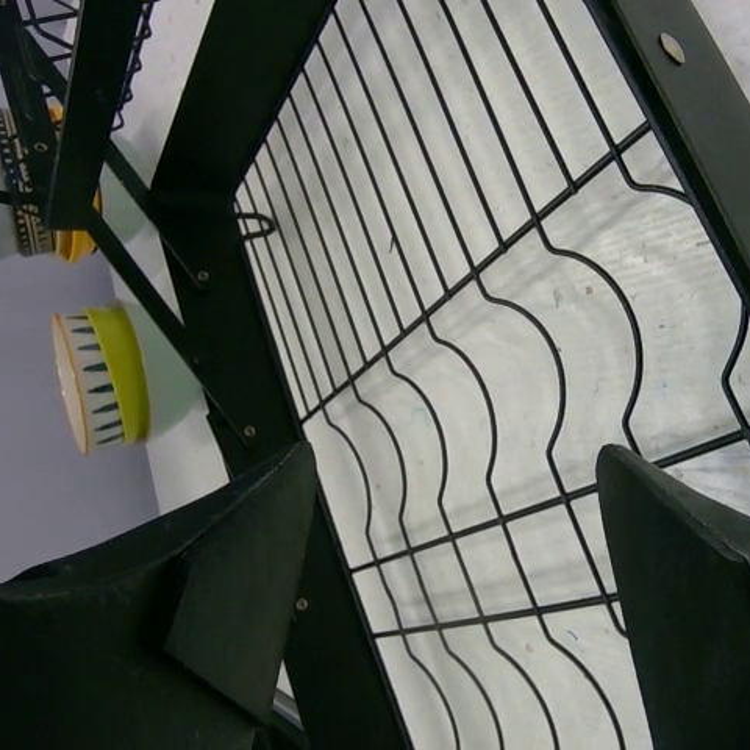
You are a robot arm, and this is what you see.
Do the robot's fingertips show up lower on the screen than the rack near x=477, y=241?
yes
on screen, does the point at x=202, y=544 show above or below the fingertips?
below
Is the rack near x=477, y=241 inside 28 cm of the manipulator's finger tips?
yes
